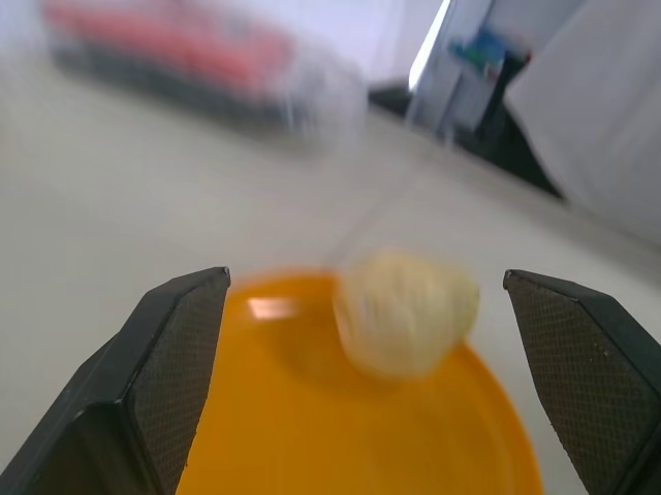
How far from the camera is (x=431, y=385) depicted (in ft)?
0.809

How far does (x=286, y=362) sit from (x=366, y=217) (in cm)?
19.8

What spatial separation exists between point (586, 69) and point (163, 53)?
509mm

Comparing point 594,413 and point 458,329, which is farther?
point 458,329

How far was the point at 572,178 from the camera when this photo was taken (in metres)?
0.569

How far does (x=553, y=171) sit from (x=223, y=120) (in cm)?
46.2

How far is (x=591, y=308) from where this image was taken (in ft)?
0.240

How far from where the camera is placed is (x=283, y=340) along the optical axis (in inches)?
9.72

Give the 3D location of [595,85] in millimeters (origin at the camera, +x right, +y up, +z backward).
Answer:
(338, 210, -516)

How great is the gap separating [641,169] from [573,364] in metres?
0.576

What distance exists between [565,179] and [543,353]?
58.2cm

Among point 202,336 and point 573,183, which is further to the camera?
point 573,183

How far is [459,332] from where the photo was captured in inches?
9.06

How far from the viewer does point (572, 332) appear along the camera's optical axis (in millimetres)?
75

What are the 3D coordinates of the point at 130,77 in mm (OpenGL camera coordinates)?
(-210, 181, -426)

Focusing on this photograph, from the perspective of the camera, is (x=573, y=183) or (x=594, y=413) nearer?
(x=594, y=413)

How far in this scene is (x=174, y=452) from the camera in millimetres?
68

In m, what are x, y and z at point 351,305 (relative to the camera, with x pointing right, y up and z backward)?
(0.012, -0.031, -0.225)

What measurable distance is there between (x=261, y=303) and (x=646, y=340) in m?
0.215

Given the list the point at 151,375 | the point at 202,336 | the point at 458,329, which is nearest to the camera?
the point at 151,375

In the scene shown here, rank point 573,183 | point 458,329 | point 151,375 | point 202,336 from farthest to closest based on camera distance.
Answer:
1. point 573,183
2. point 458,329
3. point 202,336
4. point 151,375

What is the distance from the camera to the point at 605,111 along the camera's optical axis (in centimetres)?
51.8

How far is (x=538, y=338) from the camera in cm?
8.8
